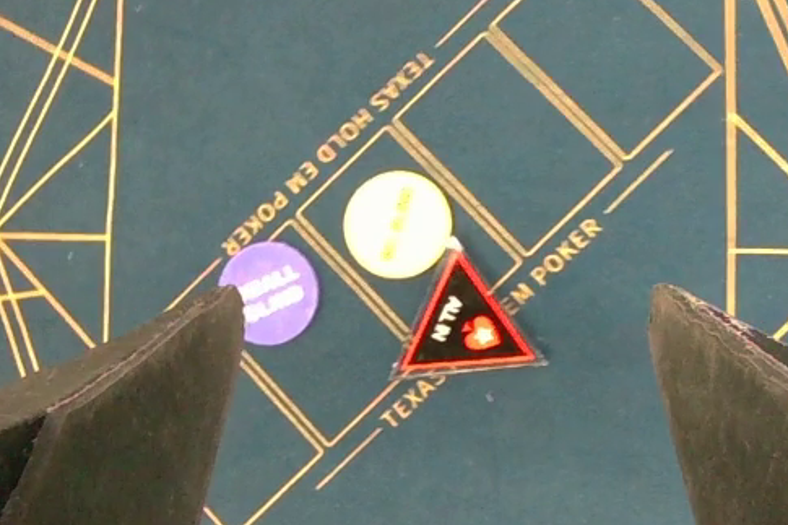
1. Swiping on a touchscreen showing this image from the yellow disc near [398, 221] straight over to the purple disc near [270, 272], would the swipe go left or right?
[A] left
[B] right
[A] left
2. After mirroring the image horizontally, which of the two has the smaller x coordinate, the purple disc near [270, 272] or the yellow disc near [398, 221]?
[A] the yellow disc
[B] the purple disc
[A] the yellow disc
